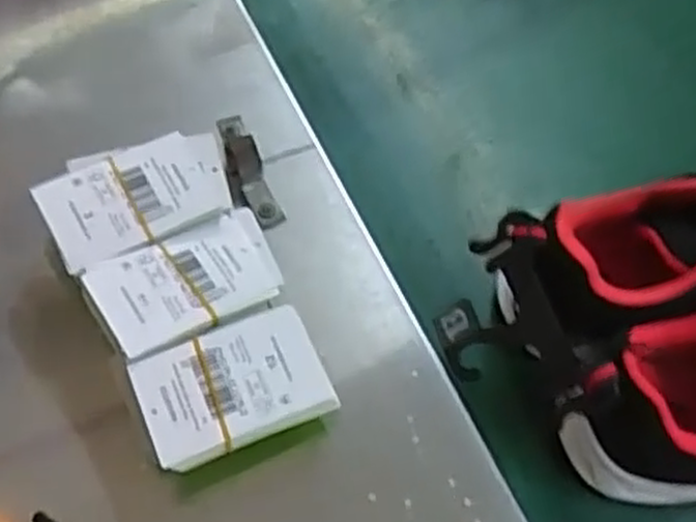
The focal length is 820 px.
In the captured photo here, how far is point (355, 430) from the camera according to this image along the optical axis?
1.287 ft

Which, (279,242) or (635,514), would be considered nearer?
(635,514)

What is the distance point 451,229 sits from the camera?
1.557 ft

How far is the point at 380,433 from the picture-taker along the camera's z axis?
0.390 m

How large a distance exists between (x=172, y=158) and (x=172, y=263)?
0.187ft

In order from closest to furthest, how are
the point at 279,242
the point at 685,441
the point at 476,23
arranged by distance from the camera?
the point at 685,441, the point at 279,242, the point at 476,23

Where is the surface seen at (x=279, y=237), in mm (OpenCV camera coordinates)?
(-37, -13, 444)

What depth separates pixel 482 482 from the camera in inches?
14.94

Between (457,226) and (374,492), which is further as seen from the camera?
(457,226)

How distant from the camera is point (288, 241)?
441mm

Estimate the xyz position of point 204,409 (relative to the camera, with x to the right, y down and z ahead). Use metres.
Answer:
(-0.062, 0.064, 0.355)

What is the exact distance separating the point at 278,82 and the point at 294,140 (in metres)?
0.036

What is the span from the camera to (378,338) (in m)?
0.408

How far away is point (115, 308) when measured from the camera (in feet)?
1.228

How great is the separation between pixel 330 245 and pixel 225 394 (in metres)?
0.110

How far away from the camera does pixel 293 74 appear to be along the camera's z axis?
0.525 metres

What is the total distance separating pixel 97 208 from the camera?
0.392m

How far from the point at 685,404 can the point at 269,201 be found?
0.234 meters

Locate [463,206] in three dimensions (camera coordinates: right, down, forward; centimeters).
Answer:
(6.7, -3.2, 48.3)

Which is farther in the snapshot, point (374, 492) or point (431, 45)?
point (431, 45)

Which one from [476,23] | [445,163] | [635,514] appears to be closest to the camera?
[635,514]

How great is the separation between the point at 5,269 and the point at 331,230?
173 mm

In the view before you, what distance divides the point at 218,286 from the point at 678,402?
22.8 cm
